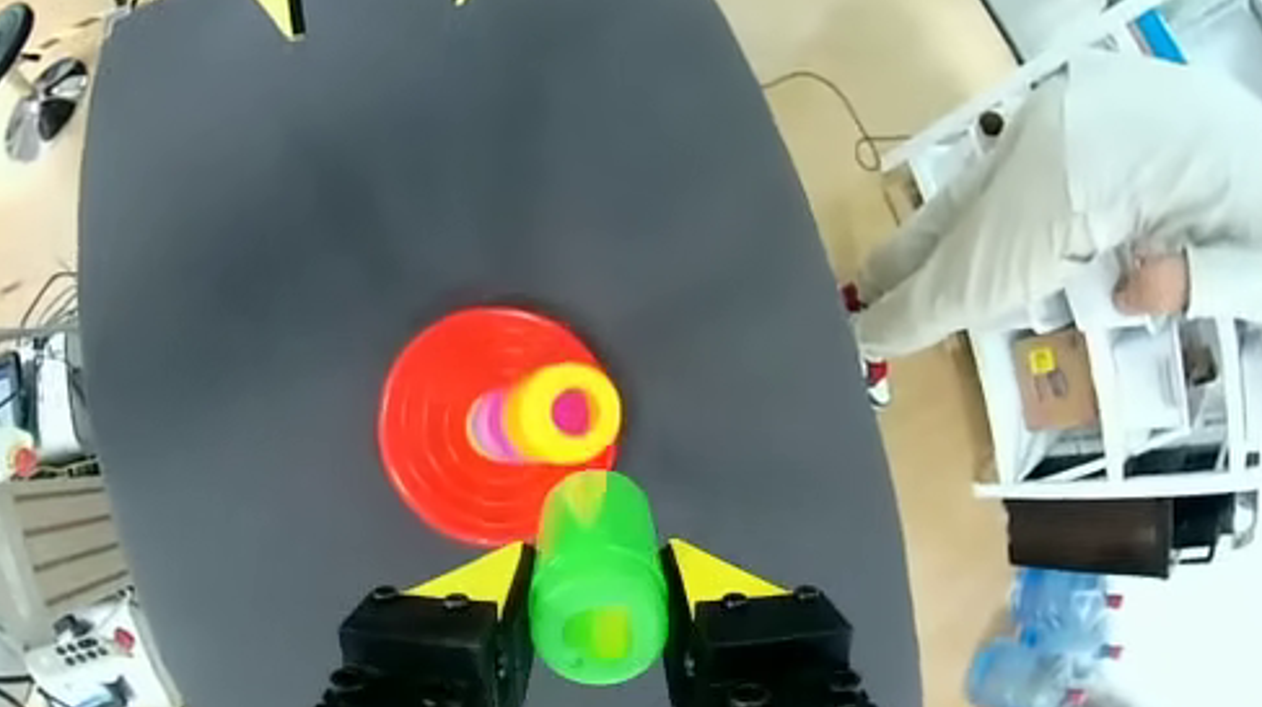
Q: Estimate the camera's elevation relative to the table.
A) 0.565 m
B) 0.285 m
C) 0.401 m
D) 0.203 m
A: C)
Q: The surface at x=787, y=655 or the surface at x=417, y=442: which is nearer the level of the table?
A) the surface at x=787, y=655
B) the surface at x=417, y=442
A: B)
